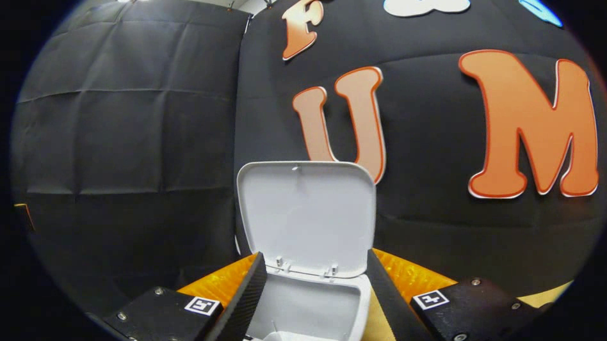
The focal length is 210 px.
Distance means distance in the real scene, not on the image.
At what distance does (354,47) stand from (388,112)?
8.42 inches

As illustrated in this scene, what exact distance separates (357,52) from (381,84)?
0.12 meters

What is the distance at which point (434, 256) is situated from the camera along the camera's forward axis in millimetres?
356

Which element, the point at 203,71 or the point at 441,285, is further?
the point at 203,71

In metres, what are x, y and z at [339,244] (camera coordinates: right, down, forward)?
(0.049, 0.115, 0.261)

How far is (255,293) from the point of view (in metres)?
0.11

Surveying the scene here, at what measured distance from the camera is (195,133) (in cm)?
68.6

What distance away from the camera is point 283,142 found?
609mm

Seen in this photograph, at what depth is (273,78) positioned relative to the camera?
63.7 centimetres

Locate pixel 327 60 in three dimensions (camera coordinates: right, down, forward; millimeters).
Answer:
(63, -333, 472)

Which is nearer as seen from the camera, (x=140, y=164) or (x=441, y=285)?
(x=441, y=285)

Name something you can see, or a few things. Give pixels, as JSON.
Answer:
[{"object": "bin", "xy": [307, 318]}]

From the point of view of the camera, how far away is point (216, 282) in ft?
0.32

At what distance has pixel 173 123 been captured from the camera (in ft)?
2.10

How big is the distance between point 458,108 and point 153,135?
0.92 metres

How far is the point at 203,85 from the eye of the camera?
0.68 m

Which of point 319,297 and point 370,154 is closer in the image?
point 319,297

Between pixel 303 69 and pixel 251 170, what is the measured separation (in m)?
0.43
